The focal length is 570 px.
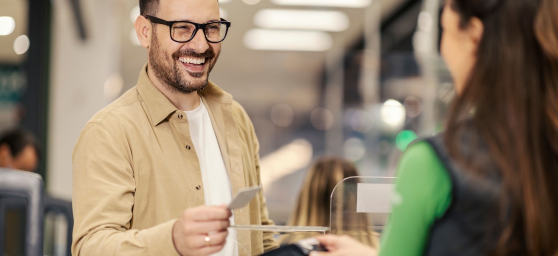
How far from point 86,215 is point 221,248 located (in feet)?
1.31

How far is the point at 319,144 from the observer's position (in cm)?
1166

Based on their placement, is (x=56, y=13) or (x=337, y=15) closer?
(x=56, y=13)

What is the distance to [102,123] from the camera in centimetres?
139

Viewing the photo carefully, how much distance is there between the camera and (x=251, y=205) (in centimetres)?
165

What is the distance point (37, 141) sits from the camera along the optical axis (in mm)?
5367

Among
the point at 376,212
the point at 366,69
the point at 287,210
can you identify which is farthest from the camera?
the point at 366,69

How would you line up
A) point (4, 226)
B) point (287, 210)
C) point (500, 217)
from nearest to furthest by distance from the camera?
point (500, 217) < point (4, 226) < point (287, 210)

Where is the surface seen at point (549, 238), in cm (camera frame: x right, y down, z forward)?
(39, 16, 82)

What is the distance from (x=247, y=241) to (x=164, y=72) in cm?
55

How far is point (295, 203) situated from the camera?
285 centimetres

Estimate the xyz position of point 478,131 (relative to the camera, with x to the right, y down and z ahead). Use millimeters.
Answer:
(298, 6, 849)

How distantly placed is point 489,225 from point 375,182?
1.39 feet

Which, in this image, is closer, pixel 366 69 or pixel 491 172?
pixel 491 172

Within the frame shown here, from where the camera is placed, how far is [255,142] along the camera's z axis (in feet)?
6.07

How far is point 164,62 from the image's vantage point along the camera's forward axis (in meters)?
1.53

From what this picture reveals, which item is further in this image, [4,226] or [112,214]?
[4,226]

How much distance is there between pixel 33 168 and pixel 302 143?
776cm

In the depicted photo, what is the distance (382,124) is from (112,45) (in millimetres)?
3616

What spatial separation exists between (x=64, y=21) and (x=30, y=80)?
2.22 ft

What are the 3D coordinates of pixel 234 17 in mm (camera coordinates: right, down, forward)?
(-682, -1689, 8742)

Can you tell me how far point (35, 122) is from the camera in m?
5.40

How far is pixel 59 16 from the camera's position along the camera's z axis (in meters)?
5.63
